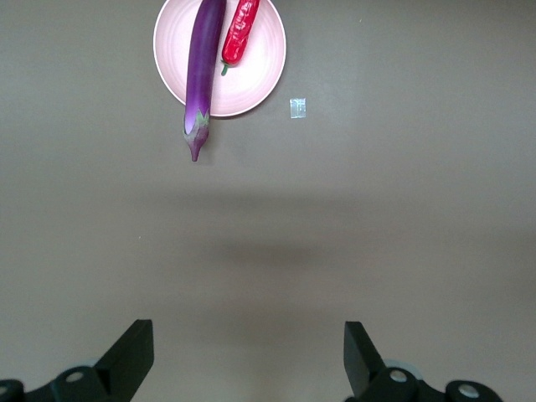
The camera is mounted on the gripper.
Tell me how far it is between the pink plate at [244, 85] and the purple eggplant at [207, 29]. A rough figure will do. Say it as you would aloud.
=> nine centimetres
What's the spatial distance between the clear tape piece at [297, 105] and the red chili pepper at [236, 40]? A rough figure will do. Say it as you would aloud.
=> thirteen centimetres
